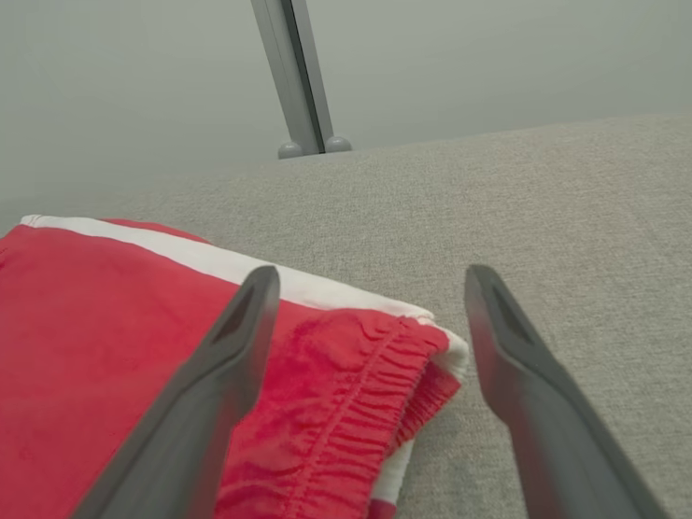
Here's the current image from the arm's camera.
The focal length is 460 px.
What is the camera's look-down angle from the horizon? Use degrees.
Approx. 38 degrees.
